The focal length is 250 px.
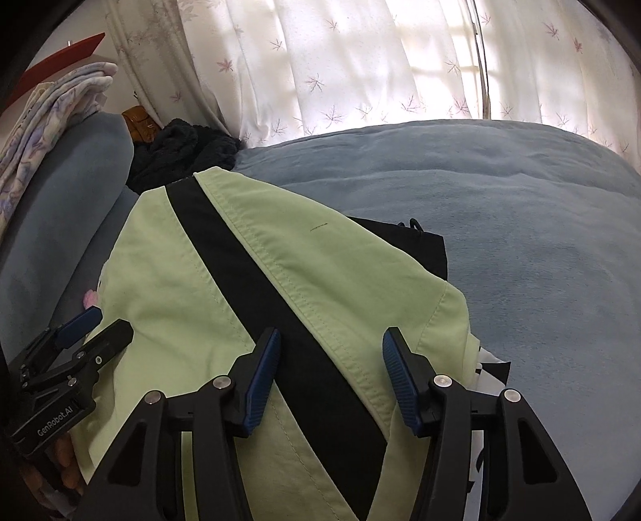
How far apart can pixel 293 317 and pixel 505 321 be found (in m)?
0.216

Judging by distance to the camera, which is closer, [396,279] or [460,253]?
[396,279]

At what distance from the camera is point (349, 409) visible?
109mm

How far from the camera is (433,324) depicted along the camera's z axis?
4.93 inches

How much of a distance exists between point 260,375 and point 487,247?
0.306 metres

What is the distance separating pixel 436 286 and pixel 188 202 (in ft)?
0.640

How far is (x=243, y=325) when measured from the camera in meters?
0.136

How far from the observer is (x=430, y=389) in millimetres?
79

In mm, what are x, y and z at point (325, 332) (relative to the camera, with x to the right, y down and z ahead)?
(1, 31, 130)

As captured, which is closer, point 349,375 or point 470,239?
point 349,375

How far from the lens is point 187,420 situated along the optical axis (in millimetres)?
68

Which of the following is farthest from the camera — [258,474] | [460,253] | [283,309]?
[460,253]

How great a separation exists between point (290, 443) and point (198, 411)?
55mm

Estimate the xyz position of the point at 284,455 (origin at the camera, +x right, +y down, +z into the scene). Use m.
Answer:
(-0.020, 0.088, 0.097)

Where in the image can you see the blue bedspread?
[521,208]

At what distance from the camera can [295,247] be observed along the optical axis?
15.3cm

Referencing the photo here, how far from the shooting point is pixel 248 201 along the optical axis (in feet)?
0.552

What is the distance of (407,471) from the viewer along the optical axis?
0.286 ft
